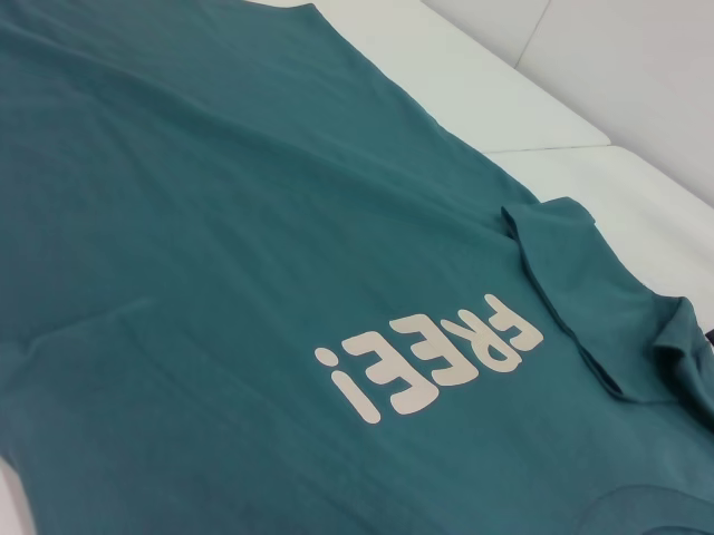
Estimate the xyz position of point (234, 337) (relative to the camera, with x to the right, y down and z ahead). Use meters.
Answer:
(-0.056, 0.032, 0.329)

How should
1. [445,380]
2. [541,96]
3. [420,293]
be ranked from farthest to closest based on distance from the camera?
[541,96], [420,293], [445,380]

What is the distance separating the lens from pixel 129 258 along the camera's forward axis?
0.346 meters

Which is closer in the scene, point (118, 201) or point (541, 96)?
point (118, 201)

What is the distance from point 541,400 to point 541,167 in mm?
363

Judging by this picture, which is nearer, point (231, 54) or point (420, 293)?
point (420, 293)

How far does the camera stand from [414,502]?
293mm

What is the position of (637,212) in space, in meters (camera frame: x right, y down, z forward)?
(0.291, -0.060, 0.693)

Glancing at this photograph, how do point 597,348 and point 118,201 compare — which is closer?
point 118,201

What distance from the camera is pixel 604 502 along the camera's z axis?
0.340m

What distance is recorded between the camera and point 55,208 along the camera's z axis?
1.165ft

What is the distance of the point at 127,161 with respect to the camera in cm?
41.4

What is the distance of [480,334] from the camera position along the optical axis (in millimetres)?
411

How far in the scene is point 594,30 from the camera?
883 mm

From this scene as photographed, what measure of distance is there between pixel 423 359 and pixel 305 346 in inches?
2.75

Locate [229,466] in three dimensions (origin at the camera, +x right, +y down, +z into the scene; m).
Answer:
(-0.048, 0.078, 0.271)

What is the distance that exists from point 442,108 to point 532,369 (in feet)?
1.255

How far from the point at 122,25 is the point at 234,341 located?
14.06 inches

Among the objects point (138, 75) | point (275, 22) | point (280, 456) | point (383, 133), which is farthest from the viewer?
point (275, 22)

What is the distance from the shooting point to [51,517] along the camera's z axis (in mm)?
230

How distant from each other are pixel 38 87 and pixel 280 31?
0.307m

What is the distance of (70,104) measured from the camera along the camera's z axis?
440mm

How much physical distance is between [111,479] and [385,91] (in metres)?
0.498
